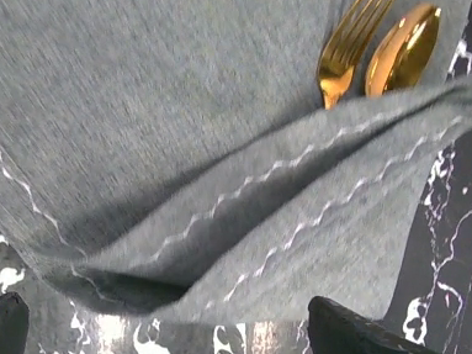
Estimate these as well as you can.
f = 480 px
What is the Euclidean distance between the fork at x=343, y=52 and the spoon at x=401, y=58? In cm, please. Round it. Straight line: 3 cm.
Which of the fork and the napkin is at the greater distance from the camera? The fork, I'd say.
